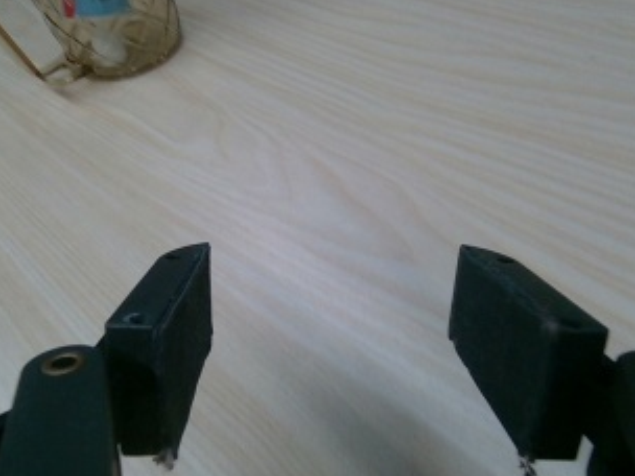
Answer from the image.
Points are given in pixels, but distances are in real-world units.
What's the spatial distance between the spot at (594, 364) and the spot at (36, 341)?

Close to 0.174 m.

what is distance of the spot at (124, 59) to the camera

It's roughly 0.252 m from the lens.

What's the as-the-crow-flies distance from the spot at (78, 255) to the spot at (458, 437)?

Around 0.159 m.

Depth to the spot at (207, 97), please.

It's 0.243 m away.

